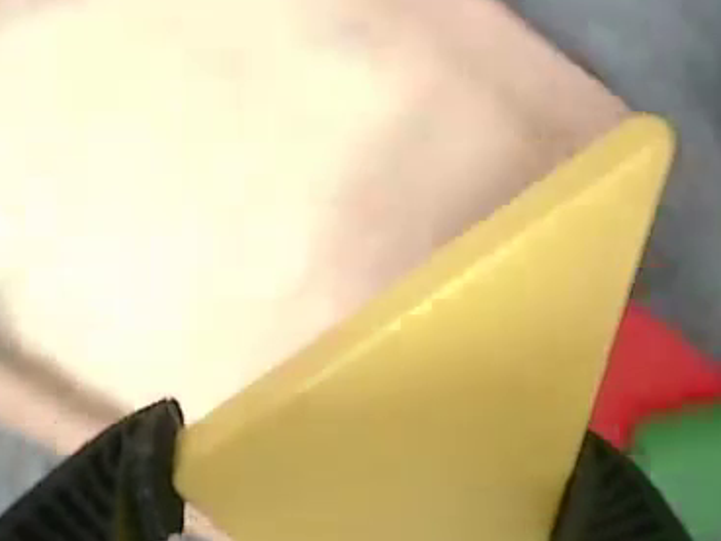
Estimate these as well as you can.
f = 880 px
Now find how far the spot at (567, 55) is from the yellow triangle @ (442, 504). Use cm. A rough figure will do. 10
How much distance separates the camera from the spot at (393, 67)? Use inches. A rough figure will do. 7
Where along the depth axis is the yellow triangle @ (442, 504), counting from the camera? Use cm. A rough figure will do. 11
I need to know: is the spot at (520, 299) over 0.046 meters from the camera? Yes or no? Yes
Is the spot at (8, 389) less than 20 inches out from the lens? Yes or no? Yes
